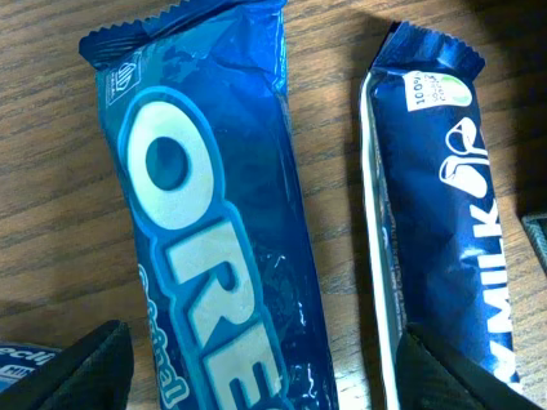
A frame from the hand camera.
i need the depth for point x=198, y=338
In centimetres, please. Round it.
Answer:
Roughly 9 centimetres
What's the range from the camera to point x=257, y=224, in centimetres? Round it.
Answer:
Roughly 9 centimetres
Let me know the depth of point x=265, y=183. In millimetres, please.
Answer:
Roughly 94 millimetres
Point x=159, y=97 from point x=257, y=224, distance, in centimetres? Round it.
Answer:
Roughly 4 centimetres
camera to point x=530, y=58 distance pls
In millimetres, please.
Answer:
Roughly 136 millimetres
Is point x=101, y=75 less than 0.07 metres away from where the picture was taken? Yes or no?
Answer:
No
